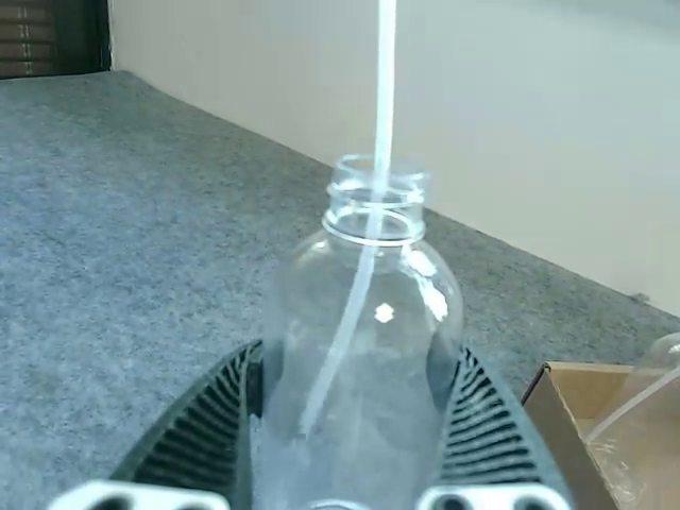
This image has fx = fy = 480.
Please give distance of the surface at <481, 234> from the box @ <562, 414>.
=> approximately 25.6 cm
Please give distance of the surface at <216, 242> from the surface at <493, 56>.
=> approximately 28.6 cm
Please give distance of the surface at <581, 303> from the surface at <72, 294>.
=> approximately 38.2 cm
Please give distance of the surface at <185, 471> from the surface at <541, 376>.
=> approximately 23.3 cm
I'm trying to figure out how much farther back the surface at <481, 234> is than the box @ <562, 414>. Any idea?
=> approximately 23.3 cm
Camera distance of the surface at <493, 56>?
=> approximately 42.1 cm
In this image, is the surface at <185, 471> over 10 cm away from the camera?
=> no
